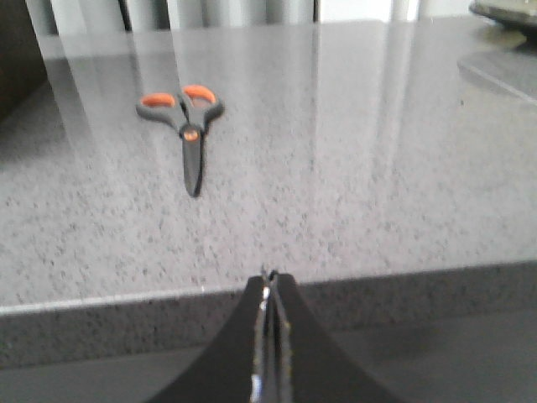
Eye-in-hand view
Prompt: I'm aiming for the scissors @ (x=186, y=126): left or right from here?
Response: left

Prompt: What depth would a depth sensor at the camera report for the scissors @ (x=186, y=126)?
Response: 0.356m

